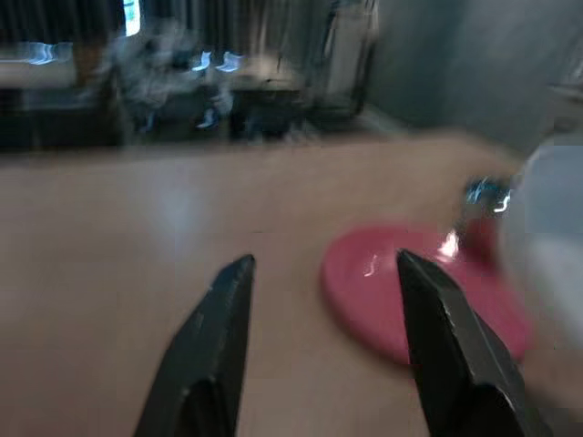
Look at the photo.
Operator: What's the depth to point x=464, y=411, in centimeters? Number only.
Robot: 6.8
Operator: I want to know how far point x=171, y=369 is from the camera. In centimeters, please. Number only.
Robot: 6.8
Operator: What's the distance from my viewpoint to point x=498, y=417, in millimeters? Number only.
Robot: 61
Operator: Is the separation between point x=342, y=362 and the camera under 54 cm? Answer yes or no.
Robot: yes
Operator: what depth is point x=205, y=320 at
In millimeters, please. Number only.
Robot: 76
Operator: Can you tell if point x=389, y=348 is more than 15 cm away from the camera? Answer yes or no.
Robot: yes
